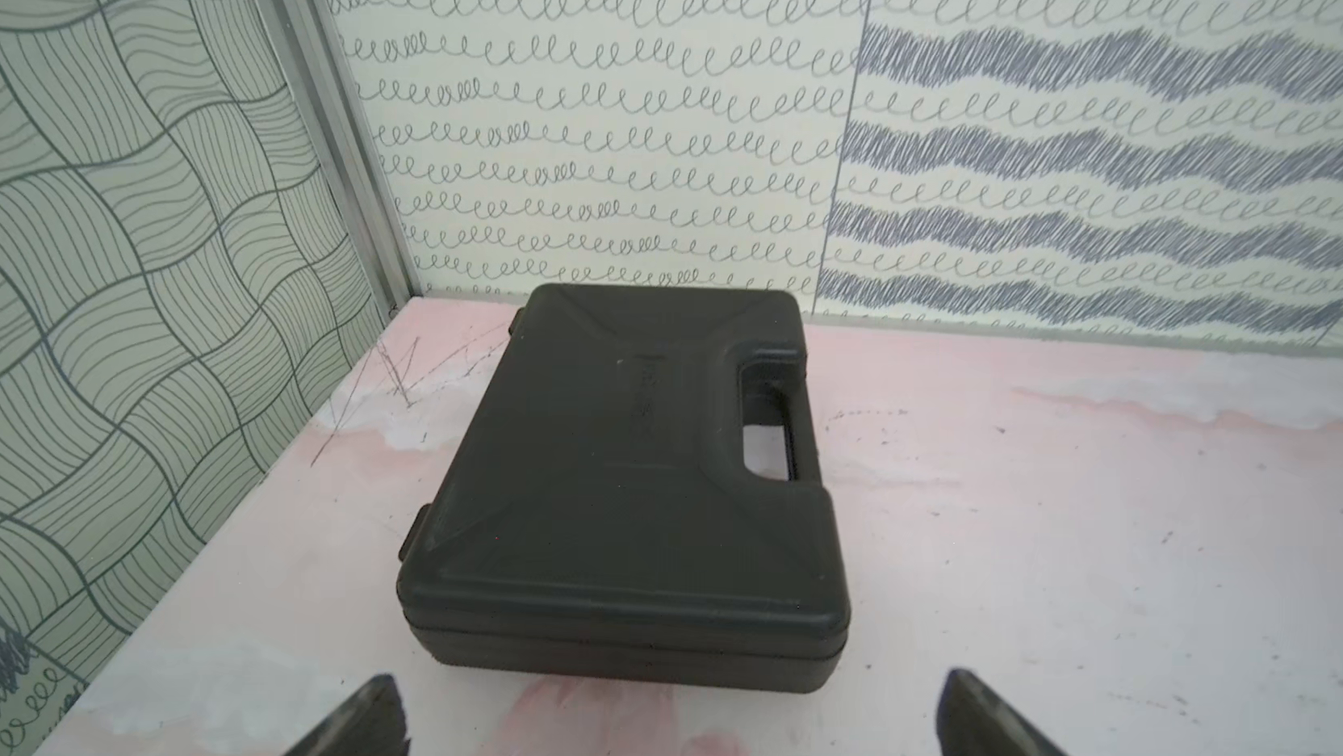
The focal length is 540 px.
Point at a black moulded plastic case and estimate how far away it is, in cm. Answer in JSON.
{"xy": [603, 549], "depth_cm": 22.6}
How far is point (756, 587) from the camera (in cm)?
21.3
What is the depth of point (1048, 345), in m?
0.43
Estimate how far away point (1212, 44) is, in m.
0.34
